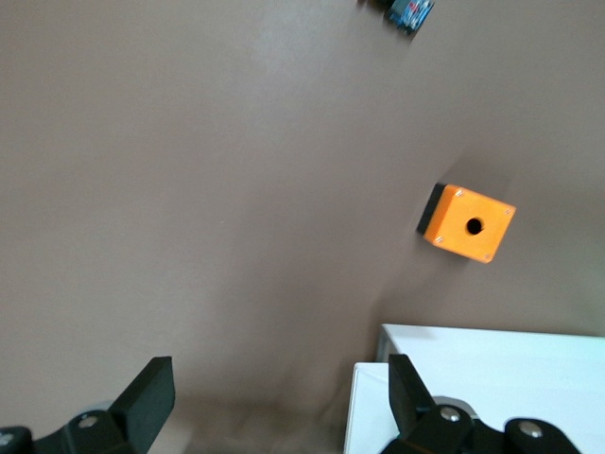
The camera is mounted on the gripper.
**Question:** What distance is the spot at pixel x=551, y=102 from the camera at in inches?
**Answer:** Somewhere near 18.2 inches.

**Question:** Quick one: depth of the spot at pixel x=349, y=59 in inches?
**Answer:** That's 17.2 inches.

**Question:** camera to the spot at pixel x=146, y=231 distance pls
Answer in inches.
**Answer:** I'd estimate 18.6 inches.

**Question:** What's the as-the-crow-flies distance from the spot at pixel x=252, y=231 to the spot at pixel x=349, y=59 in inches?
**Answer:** Close to 9.6 inches.

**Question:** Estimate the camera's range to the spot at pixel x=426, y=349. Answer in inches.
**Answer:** Estimated at 17.9 inches.

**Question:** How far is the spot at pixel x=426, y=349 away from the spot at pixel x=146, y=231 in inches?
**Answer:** That's roughly 15.2 inches.

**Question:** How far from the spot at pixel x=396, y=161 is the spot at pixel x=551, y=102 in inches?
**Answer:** 8.3 inches

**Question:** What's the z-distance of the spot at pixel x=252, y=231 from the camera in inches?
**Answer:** 18.9 inches.

